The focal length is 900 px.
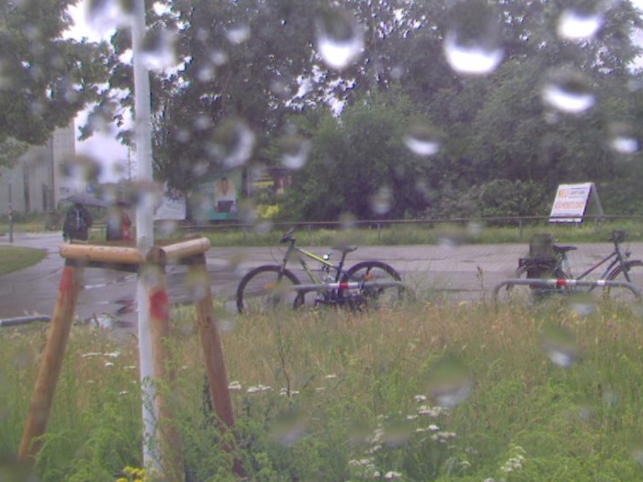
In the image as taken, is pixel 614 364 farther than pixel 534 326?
No

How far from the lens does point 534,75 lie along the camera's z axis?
43.8 metres

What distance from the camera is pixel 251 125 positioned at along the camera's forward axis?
164 feet

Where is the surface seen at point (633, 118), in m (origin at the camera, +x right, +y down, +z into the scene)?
(14.15, -5.32, 39.87)

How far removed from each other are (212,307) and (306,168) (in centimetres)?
3959

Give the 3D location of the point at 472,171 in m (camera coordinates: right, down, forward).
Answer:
(7.35, -3.24, 43.03)

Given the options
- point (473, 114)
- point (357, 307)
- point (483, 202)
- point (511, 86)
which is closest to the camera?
point (357, 307)

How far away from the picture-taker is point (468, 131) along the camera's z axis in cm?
4581

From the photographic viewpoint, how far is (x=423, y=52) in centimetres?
5424

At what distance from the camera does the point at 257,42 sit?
5508 cm

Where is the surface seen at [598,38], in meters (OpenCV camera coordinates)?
(14.33, -10.03, 45.38)

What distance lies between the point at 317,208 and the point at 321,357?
3471 centimetres

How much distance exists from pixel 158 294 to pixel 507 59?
166 feet

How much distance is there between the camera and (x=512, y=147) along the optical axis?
40.8m

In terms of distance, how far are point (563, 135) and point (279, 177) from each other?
15014 millimetres

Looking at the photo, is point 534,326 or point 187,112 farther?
point 187,112

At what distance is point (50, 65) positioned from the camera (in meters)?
26.7

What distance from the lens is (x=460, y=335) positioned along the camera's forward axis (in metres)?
6.76

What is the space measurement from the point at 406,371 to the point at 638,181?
35332 mm

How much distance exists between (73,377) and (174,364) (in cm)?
70

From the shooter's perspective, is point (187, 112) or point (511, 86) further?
point (187, 112)

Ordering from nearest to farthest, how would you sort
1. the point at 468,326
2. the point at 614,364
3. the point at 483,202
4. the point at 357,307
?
the point at 614,364
the point at 468,326
the point at 357,307
the point at 483,202

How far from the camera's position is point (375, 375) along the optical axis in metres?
6.44
